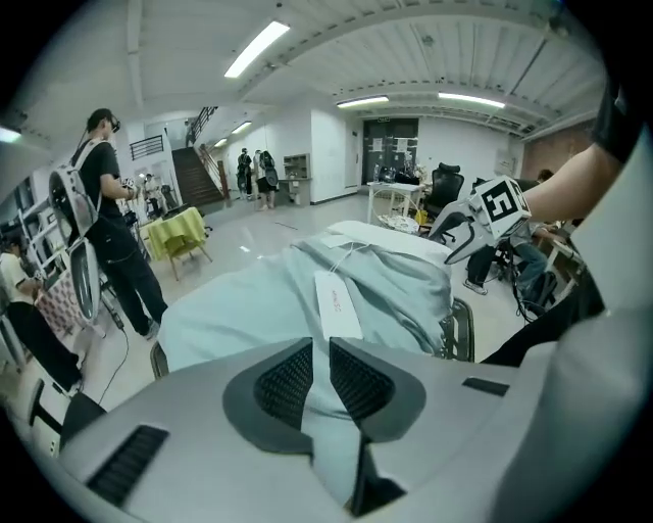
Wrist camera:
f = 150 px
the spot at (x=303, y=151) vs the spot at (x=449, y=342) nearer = the spot at (x=449, y=342)
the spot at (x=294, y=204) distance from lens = 406 cm
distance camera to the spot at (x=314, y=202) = 394 cm
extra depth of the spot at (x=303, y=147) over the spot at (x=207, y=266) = 157 cm
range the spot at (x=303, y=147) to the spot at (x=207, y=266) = 343 cm
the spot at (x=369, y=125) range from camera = 408 cm
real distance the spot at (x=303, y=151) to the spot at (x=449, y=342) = 429 cm
